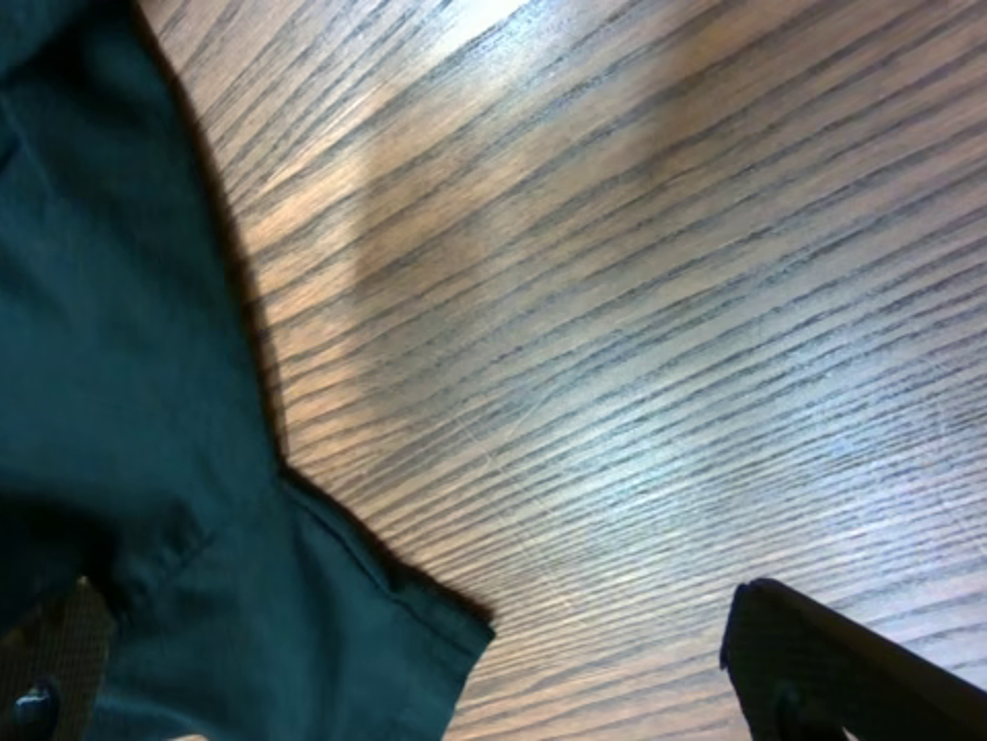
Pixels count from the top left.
The lateral correction needed for the fabric at pixel column 17, row 435 is to the left.
The remaining forward travel before the fingers are even with the fabric at pixel column 17, row 435 is 9.5 cm.
